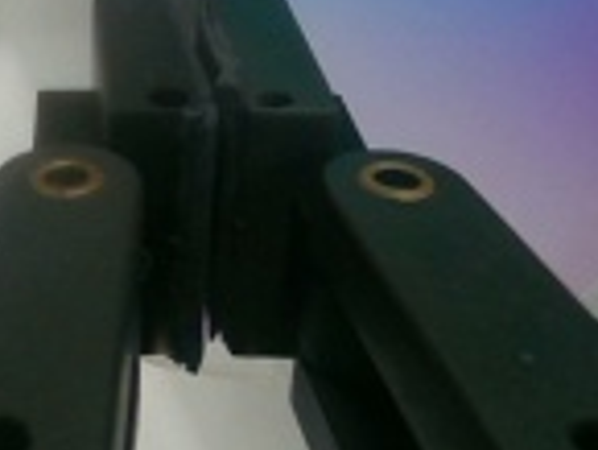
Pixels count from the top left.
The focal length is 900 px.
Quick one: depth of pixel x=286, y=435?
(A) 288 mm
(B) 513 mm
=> A
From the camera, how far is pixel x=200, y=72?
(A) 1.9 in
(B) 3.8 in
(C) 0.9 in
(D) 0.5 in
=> B
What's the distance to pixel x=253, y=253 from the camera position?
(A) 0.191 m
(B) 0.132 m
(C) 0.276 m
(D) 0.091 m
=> D
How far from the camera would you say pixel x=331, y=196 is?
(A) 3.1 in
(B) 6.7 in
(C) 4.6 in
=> A
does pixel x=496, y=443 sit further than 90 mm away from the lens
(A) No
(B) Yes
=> A
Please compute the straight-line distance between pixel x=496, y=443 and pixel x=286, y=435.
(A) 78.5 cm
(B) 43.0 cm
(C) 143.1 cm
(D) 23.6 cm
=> D
